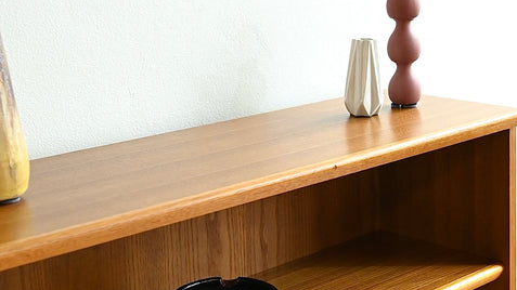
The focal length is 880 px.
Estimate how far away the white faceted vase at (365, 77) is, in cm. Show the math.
Edges: (363, 37), (363, 117)
Physical size ≈ 13.3 cm
Size in pixels = 117 - 37 = 80 px
Depth = focal length * physical size / size in pixels = 880 * 13.3 / 80 = 146.3 cm
